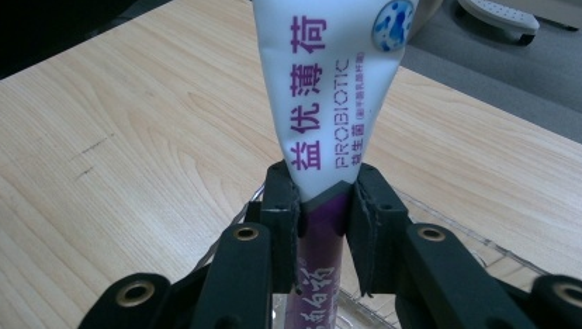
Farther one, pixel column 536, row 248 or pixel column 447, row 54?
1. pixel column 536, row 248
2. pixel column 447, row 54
2
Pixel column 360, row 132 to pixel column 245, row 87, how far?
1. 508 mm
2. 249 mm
2
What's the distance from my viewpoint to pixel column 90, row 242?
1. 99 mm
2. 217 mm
2
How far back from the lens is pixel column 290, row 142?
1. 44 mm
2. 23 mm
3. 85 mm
3
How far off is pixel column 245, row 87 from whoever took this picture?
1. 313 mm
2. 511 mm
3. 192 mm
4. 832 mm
1
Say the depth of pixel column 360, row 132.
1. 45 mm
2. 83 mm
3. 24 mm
2
